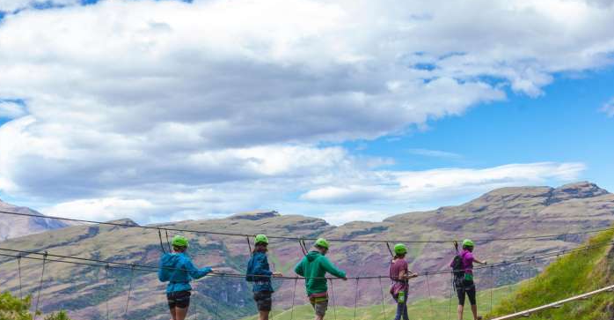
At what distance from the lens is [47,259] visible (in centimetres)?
1299

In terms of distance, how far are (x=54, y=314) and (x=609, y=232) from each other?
2331 centimetres

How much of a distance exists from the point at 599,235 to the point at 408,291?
1593 centimetres

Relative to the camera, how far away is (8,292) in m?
18.8

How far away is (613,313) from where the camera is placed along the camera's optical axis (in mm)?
23434

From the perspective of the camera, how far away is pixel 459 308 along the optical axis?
1819 cm

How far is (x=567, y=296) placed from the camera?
86.8 ft

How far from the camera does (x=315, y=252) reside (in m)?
14.2

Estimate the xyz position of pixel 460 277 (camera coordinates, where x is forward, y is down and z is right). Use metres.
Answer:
(17.68, 3.26, 4.26)

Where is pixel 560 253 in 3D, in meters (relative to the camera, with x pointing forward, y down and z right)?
(29.63, 4.34, 11.76)

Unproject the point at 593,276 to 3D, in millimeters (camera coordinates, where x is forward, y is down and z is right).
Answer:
(25964, 4733, 11635)

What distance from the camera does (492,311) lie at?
2813cm

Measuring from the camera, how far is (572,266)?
28048mm

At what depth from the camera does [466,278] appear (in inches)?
686
